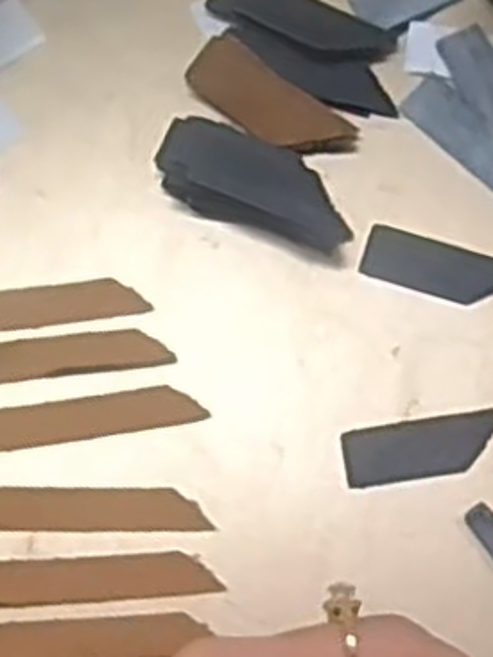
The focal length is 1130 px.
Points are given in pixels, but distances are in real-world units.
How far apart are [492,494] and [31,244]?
20.7 cm

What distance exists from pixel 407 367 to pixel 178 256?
0.336 feet

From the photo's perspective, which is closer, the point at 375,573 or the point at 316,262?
the point at 375,573

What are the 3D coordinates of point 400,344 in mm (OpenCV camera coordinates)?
(61, 6, 442)

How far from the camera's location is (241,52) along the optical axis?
468 mm

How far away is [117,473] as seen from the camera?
17.03 inches

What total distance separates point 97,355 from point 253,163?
97 mm

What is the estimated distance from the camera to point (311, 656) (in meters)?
0.248

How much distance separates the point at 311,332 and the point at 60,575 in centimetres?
13.3

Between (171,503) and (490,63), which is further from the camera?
(490,63)

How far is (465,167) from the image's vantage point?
46.3 centimetres

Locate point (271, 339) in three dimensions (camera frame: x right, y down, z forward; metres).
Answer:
(0.010, 0.004, 0.446)

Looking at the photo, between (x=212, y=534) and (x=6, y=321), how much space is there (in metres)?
0.118

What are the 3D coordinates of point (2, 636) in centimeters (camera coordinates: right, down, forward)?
(-8.9, 11.3, 41.5)

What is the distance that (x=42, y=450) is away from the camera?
0.438 m

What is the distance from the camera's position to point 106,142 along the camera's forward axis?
470mm

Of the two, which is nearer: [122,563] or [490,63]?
[122,563]

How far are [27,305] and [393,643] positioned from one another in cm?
24.7

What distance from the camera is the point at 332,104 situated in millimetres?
470

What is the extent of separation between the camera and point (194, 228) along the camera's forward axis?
1.515 feet

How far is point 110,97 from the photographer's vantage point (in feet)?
1.562
